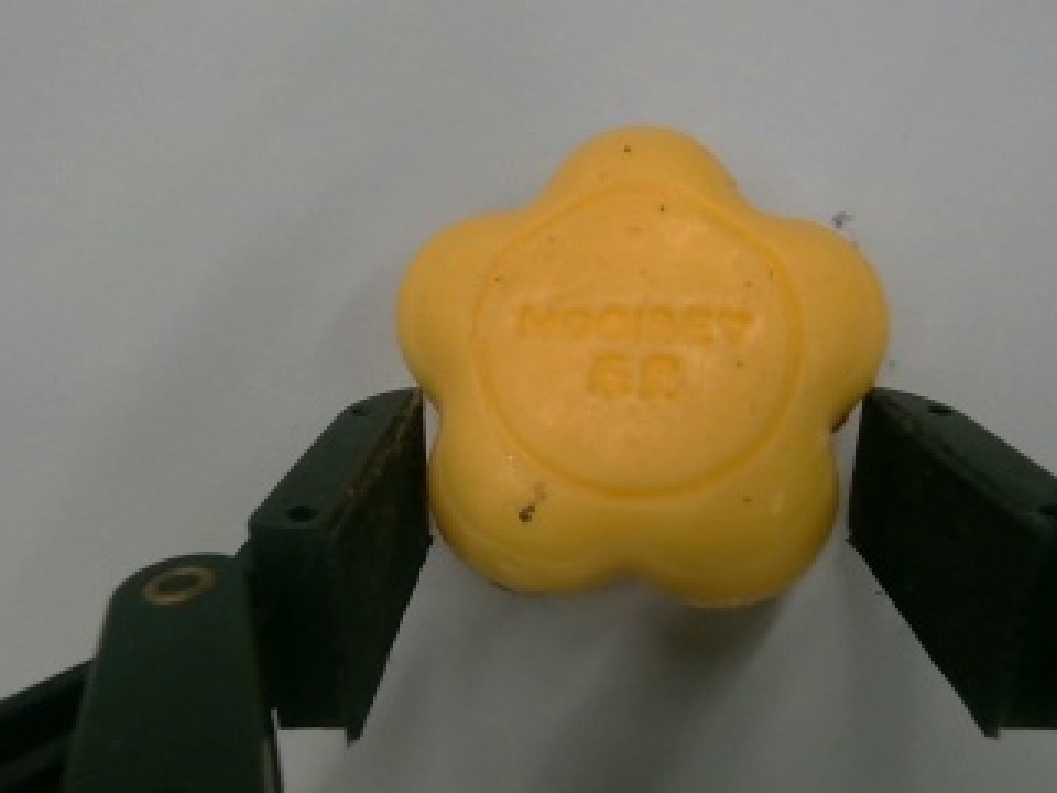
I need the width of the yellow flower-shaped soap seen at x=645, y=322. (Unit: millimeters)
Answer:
~59 mm.
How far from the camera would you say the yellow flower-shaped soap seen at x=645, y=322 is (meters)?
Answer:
~0.086 m.
